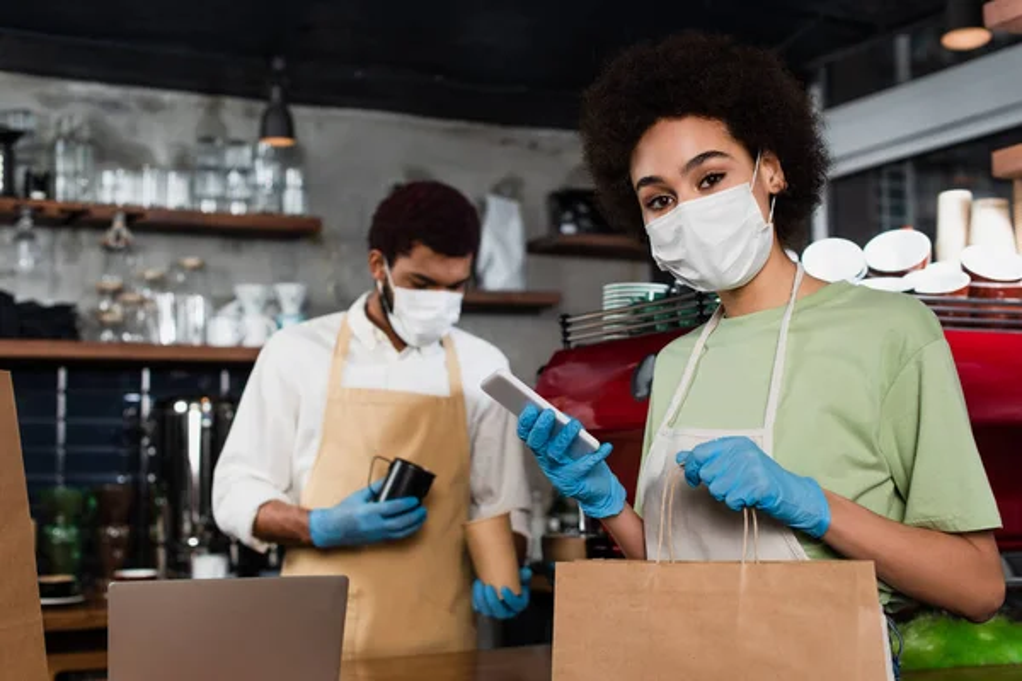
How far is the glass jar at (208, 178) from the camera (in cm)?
453.1
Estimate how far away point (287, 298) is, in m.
4.484
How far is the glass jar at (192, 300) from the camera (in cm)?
437.9
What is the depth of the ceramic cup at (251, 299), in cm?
448.0
